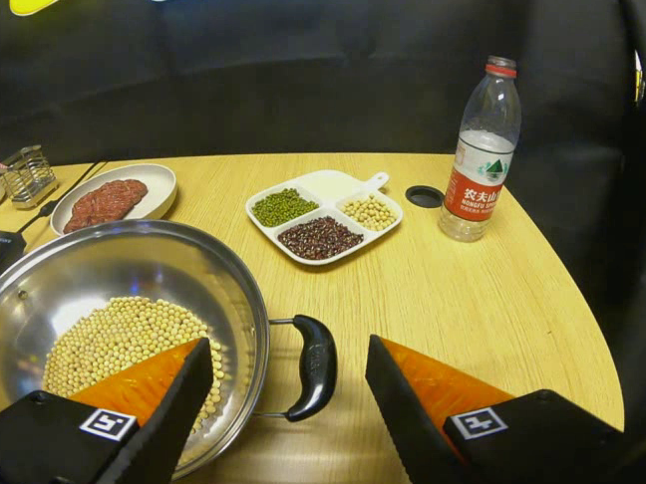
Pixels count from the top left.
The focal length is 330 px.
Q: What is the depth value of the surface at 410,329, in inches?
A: about 9.9 inches
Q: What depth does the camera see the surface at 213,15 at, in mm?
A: about 350 millimetres
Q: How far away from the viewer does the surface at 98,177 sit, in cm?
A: about 39.5 centimetres
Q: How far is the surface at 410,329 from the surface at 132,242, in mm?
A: about 257 millimetres
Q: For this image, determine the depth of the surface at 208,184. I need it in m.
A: about 0.440 metres
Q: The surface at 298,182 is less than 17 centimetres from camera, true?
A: no
